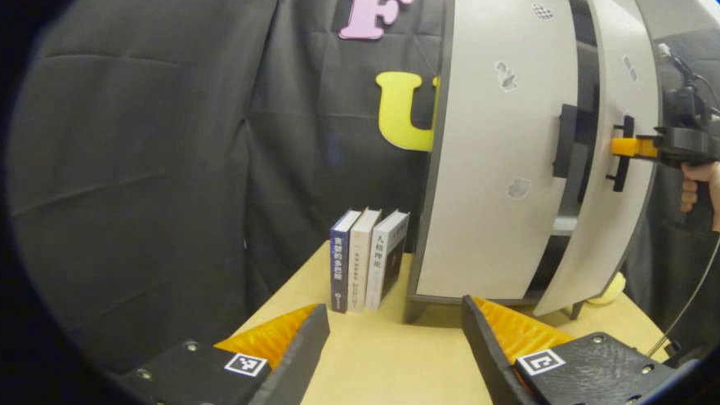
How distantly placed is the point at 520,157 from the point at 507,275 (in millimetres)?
134

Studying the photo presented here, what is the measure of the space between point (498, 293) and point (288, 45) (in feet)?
1.765

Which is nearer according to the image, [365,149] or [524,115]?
[524,115]

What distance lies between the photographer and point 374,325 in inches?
11.10

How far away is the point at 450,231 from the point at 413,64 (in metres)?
0.329

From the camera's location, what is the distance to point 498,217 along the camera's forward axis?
0.203 meters

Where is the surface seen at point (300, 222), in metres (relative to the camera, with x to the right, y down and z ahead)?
(-0.114, 0.044, 0.486)

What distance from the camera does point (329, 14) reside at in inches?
14.29

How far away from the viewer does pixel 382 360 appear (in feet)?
0.744

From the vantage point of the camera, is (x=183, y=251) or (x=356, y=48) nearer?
(x=183, y=251)

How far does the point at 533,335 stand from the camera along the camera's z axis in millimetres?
81

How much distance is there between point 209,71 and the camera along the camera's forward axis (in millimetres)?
298

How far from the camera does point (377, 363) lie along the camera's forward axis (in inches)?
8.73

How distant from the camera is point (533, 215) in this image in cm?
19.4

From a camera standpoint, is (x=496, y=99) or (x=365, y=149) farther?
(x=365, y=149)

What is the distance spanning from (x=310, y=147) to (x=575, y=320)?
53.0 cm

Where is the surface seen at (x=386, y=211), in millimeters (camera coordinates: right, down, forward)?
(46, 17, 451)
